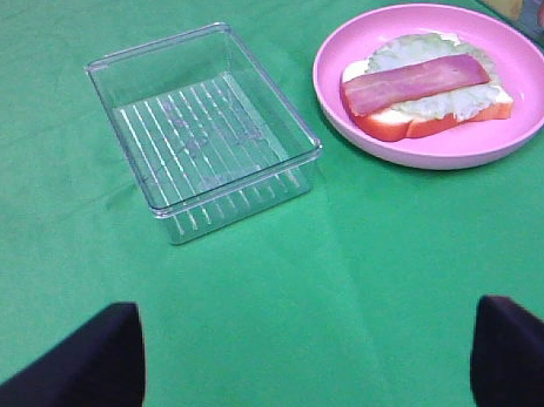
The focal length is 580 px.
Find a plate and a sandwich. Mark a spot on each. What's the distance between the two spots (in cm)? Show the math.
Plate: pixel (465, 146), depth ≈ 49.2 cm
Sandwich: pixel (427, 83), depth ≈ 50.3 cm
Gap in the image plane ≈ 6.3 cm
Depth gap = 50.3 - 49.2 = 1.1 cm
Total distance = √(gap in the image plane² + depth gap²) = √(6.3² + 1.1²) = 6.4 cm
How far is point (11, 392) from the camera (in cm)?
8.3
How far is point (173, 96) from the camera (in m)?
0.545
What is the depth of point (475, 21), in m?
0.566
